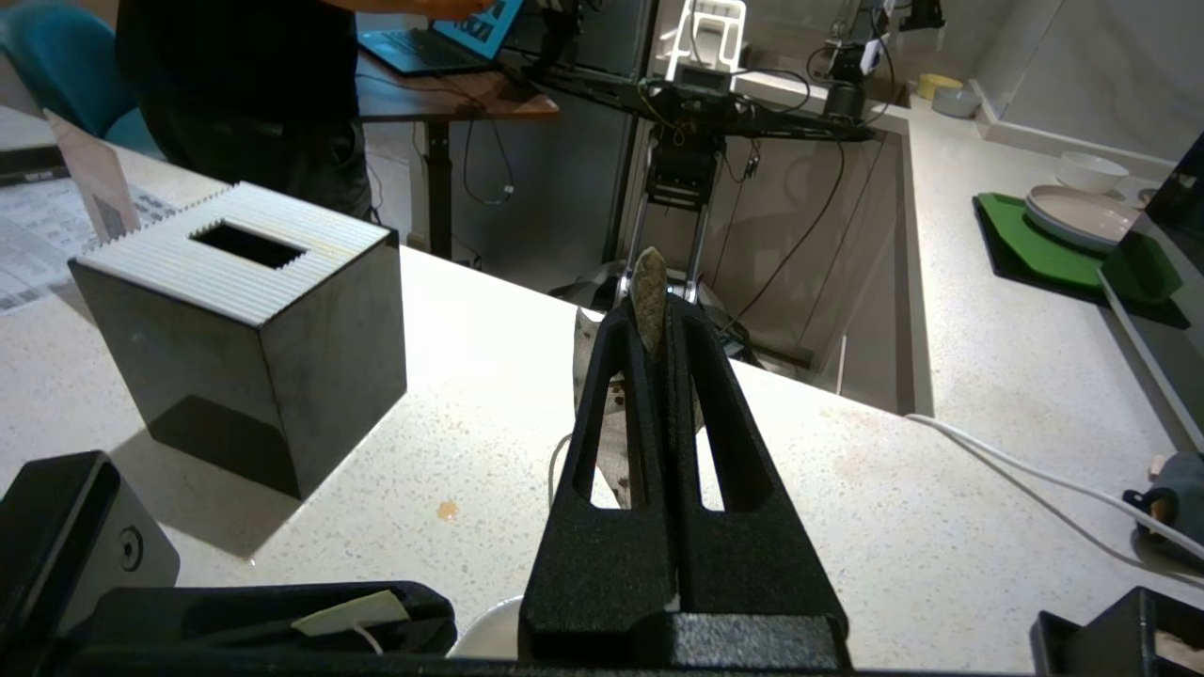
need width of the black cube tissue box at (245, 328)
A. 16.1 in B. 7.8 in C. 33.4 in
B
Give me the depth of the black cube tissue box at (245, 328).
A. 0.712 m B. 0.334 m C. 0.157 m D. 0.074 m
B
